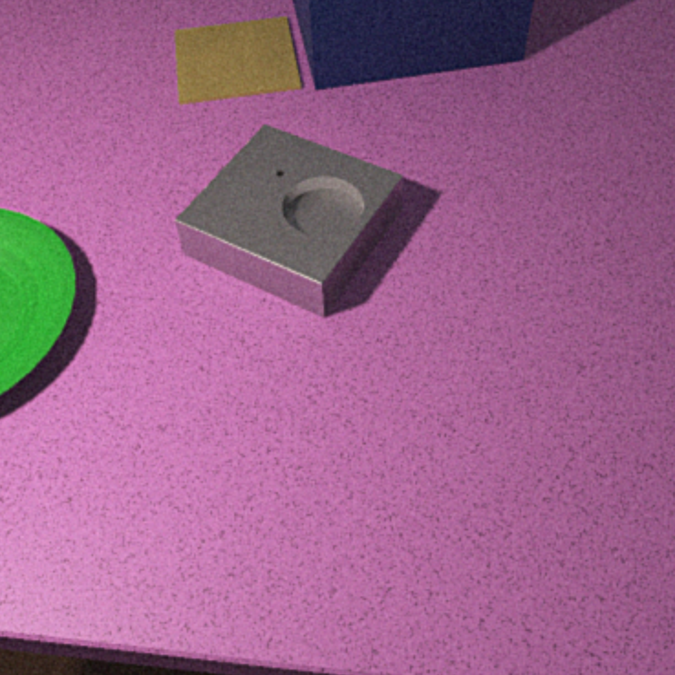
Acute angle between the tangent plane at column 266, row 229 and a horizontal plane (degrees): 0
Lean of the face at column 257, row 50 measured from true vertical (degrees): 90
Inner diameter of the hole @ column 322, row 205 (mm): 51
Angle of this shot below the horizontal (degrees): 55
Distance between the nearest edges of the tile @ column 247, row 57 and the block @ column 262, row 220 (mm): 75
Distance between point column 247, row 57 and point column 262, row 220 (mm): 212
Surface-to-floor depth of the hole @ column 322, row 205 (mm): 11
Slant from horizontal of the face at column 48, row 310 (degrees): 21
